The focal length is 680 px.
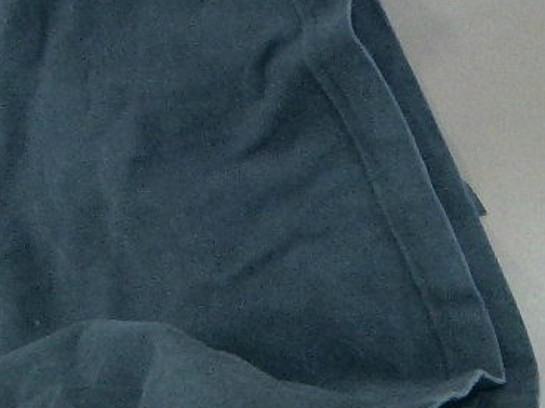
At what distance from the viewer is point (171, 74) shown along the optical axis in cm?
28.7

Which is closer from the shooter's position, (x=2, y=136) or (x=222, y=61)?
(x=222, y=61)

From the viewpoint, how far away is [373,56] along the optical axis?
0.876 ft

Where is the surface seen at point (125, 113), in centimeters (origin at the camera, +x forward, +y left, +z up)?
(29.8, 6.5, 4.0)

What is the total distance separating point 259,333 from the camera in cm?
30.9

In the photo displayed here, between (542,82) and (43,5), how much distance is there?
0.206 m

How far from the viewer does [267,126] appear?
0.283 metres

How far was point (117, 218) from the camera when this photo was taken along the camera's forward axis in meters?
0.315

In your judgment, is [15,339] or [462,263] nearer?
[462,263]

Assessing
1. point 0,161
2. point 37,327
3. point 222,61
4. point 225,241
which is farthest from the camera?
point 37,327

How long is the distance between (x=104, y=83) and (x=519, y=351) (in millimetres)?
208

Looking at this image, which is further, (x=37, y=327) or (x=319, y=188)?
(x=37, y=327)

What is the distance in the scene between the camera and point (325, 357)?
308mm

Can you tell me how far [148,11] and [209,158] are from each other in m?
0.067

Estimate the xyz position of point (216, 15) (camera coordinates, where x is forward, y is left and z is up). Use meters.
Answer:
(0.274, 0.022, 0.076)

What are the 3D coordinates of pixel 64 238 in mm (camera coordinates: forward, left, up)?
(329, 102, -17)

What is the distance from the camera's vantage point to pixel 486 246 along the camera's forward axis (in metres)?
0.282

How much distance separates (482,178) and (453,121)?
0.083 feet

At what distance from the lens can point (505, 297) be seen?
0.936 feet

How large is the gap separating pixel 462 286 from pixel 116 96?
16.7 centimetres

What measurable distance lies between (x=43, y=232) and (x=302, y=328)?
5.33 inches

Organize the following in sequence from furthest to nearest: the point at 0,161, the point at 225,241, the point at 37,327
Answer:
the point at 37,327 > the point at 0,161 > the point at 225,241

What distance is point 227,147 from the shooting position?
0.953ft
